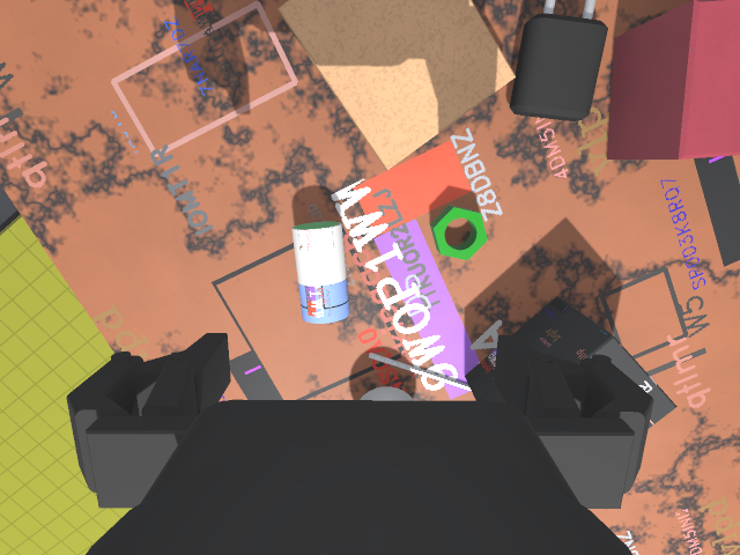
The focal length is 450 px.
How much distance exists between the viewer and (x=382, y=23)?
7.95 inches

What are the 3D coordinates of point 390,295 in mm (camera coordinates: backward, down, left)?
(-258, 10, -12)

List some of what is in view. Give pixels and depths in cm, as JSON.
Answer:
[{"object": "box", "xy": [400, 64], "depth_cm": 20.6}, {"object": "plug", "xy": [559, 65], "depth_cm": 21.1}, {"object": "battery", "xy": [322, 272], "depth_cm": 22.8}, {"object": "cube", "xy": [678, 84], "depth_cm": 18.3}, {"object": "nut", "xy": [473, 238], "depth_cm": 24.1}]

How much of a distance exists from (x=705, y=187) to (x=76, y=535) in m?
0.439

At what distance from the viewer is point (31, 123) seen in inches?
9.13

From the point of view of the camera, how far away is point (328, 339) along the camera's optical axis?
10.42 inches

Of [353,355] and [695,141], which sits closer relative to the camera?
[695,141]

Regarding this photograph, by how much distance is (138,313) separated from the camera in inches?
10.19

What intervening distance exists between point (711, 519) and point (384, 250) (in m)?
0.287

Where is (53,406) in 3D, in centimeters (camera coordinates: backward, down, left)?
(-27.4, 7.8, 19.2)

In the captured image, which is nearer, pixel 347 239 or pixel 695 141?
pixel 695 141

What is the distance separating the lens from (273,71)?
0.228 metres

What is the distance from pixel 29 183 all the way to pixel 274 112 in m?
0.136

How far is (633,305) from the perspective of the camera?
0.861 ft

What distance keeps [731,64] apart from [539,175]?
0.088 metres

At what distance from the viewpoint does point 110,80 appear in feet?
0.746

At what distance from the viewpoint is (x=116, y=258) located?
25.0 cm
